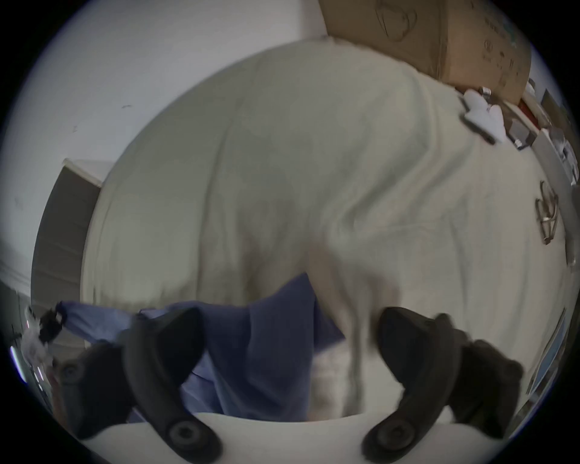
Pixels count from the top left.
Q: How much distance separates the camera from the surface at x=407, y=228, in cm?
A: about 9.8 cm
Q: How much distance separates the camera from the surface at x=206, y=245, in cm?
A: about 13.8 cm
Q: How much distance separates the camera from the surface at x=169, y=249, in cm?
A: about 15.3 cm
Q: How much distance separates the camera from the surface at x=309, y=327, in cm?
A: about 8.2 cm
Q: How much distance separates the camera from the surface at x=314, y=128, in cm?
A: about 15.1 cm
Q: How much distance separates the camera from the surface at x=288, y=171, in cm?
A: about 14.0 cm
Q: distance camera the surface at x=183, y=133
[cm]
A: about 24.6 cm
